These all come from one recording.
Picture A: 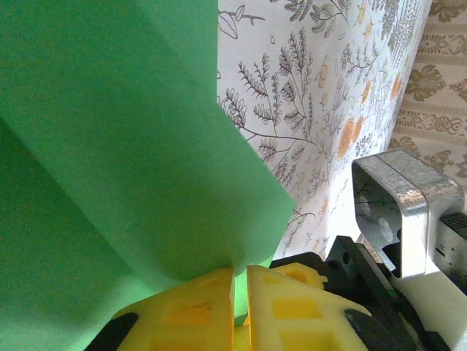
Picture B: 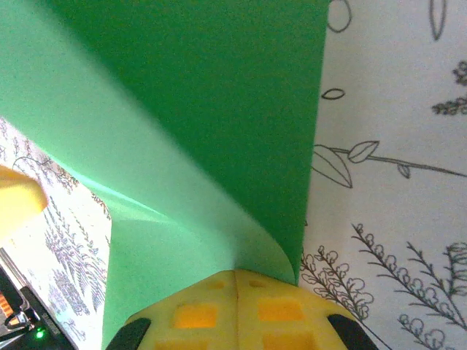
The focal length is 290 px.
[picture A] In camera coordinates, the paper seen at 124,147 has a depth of 7 centimetres.
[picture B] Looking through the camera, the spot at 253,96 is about 6 centimetres away.
